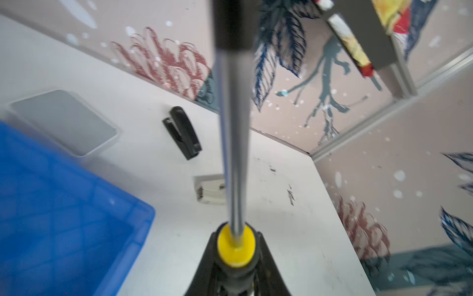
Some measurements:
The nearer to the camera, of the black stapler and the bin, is the bin.
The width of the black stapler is 5.0 centimetres.
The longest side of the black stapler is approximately 10.2 centimetres.
